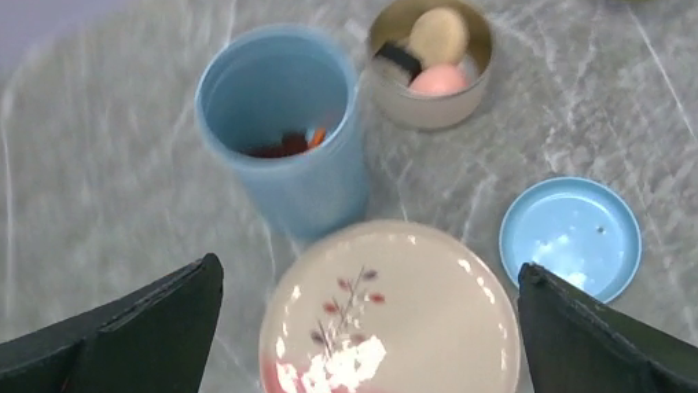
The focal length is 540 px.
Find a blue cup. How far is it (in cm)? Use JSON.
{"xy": [282, 125], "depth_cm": 47.0}
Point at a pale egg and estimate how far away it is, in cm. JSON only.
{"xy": [436, 33], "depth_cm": 49.3}
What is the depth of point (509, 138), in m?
0.512
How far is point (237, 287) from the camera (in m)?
0.465
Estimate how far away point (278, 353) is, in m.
0.436
